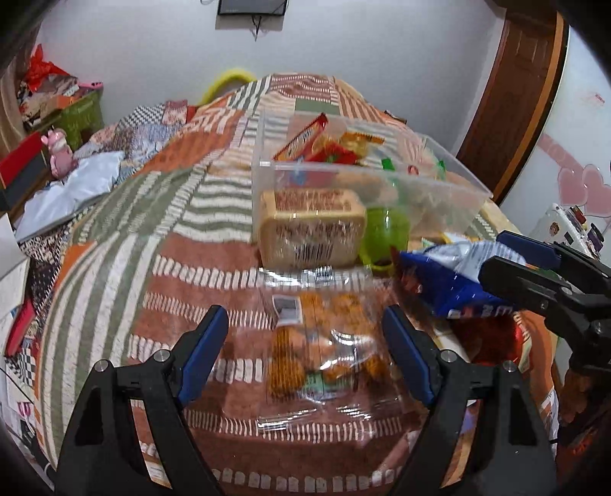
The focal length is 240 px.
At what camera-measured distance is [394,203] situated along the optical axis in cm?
19.5

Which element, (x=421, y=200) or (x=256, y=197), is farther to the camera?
(x=421, y=200)

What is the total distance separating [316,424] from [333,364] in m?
0.036

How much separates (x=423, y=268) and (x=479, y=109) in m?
2.498

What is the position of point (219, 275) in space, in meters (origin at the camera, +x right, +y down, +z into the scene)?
(-0.068, 0.023, 0.174)

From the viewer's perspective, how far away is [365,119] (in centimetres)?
50.5

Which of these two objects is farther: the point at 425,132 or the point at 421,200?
the point at 425,132

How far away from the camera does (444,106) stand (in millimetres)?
1582

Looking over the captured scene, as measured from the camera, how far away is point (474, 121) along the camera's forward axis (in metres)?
1.610

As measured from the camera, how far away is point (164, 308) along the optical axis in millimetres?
143

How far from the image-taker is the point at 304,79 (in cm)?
56.9

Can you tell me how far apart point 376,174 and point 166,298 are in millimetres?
185

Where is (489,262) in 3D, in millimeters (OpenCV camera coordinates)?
(89, 8, 88)

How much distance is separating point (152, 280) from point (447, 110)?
2.421 metres

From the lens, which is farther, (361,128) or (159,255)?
(361,128)

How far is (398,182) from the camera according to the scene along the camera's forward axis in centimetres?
17.8

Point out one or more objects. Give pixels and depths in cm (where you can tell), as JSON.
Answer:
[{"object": "clear plastic bin", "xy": [451, 190]}, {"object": "white pillow", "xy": [64, 194]}, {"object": "brown door", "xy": [512, 88]}, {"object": "blue-and-white bag", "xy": [446, 278], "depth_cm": 11.1}, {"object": "tan biscuit pack", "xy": [311, 225], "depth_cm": 15.4}]

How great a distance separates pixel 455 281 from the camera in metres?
0.108
